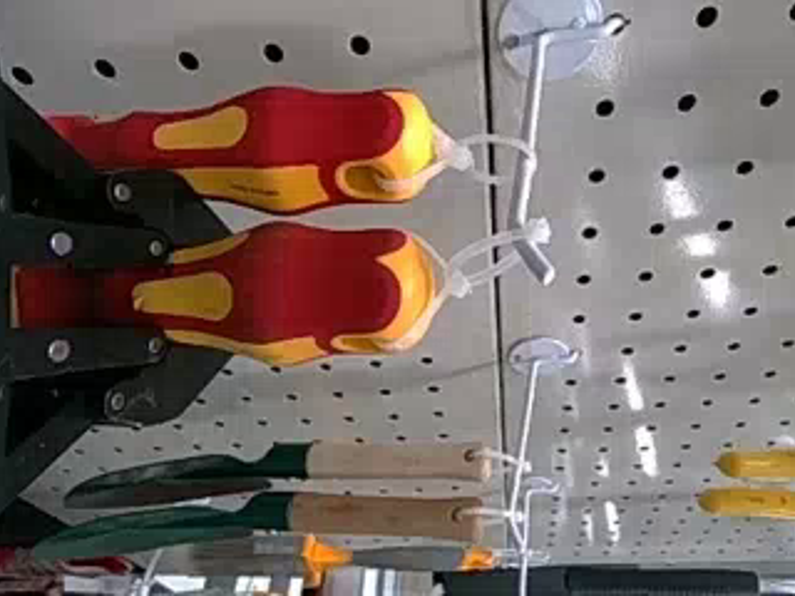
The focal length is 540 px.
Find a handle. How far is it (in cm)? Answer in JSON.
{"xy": [324, 515], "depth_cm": 24.4}
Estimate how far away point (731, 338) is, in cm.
28.9
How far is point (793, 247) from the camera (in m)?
0.241
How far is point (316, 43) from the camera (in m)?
0.175
